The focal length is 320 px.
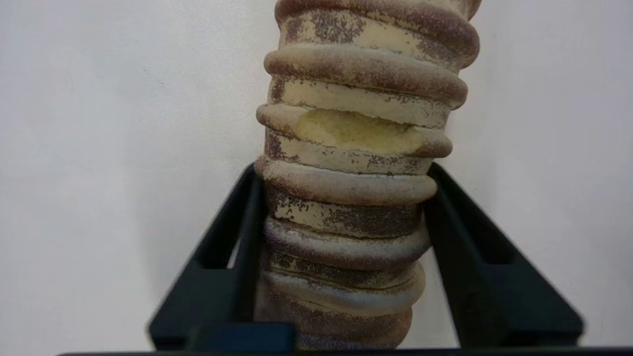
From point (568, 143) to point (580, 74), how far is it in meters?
0.028

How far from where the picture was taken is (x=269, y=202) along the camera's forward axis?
0.102 meters

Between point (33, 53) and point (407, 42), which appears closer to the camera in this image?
point (407, 42)

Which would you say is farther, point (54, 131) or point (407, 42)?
point (54, 131)

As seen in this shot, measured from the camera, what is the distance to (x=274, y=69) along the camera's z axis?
95mm

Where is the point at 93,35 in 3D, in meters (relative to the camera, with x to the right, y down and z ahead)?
(-0.083, -0.053, 0.115)

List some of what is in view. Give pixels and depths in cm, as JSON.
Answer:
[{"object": "long bread", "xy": [356, 149], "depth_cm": 9.0}]

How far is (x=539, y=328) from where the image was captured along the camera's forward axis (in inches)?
2.65

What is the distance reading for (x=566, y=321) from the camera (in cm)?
6.8

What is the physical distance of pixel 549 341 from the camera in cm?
6.8

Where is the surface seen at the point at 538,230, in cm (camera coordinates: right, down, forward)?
(10.2, 2.3, 14.8)

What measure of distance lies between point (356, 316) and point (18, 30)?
15.3 cm

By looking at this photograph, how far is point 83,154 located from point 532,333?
158 millimetres

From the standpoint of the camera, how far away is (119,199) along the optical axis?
0.433 feet

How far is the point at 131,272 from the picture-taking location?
14.1cm

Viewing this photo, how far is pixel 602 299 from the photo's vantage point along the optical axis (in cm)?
16.1

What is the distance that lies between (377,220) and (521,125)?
86 millimetres

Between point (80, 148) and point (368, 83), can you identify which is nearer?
point (368, 83)
